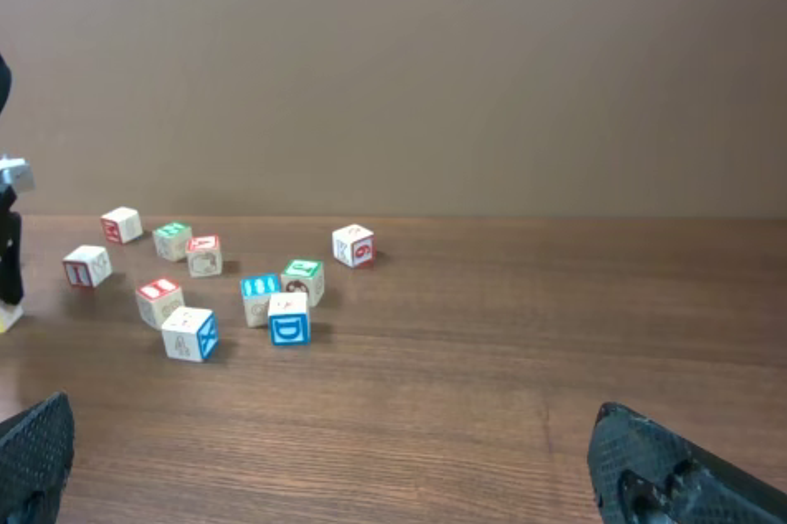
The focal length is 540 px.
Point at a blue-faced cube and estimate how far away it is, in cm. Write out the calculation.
Position in the image: (288, 306)
Endpoints: (289, 293), (289, 344)
Apparent span = 344 − 293 = 51 px
Actual span ≈ 3.9 cm
Depth = focal length × actual span ÷ apparent span = 540 × 3.9 ÷ 51 = 41.3 cm
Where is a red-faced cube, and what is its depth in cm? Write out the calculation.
Position in the image: (159, 296)
Endpoints: (142, 316), (173, 283)
Apparent span = √((173 − 142)² + (316 − 283)²) = 45 px
Actual span ≈ 3.8 cm
Depth = focal length × actual span ÷ apparent span = 540 × 3.8 ÷ 45 = 45.6 cm
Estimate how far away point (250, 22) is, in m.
0.565
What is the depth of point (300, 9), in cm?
55.3
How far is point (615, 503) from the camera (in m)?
0.086
